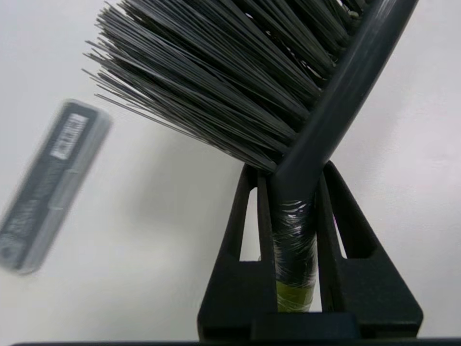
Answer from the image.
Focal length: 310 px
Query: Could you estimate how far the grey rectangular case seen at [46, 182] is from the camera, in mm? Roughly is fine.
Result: ~226 millimeters
